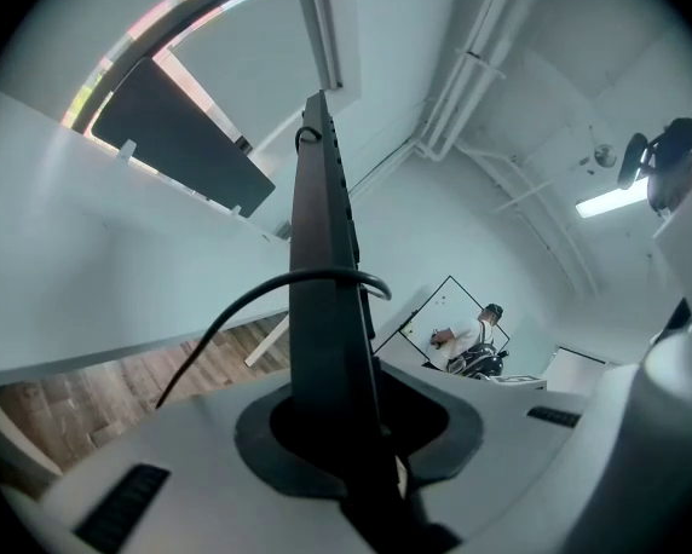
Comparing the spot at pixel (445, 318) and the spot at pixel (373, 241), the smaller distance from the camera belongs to the spot at pixel (445, 318).
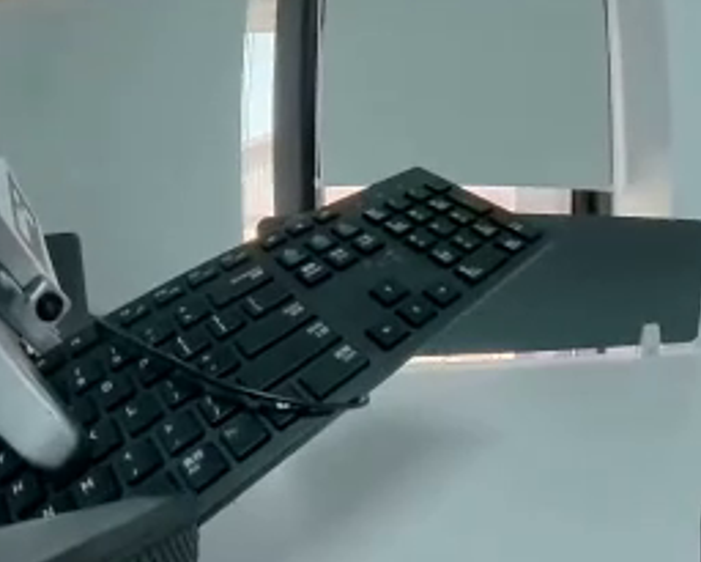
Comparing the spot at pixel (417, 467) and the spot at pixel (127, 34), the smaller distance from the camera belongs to the spot at pixel (417, 467).
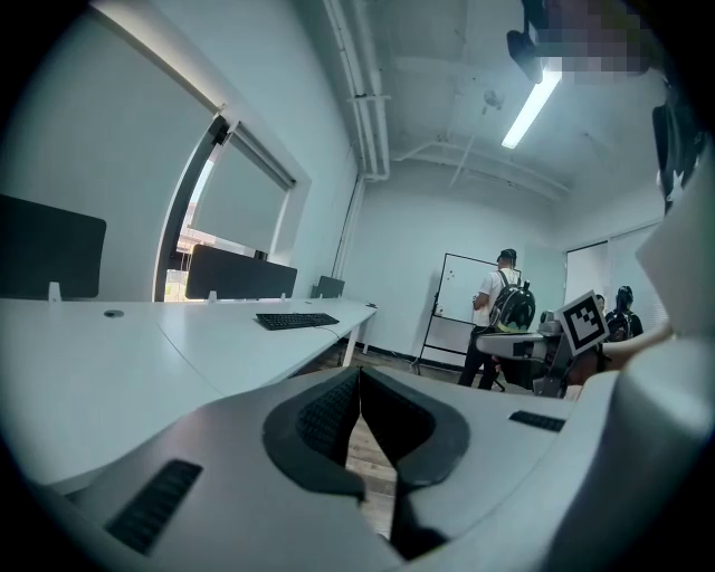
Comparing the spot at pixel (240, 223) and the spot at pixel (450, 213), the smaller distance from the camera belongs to the spot at pixel (240, 223).
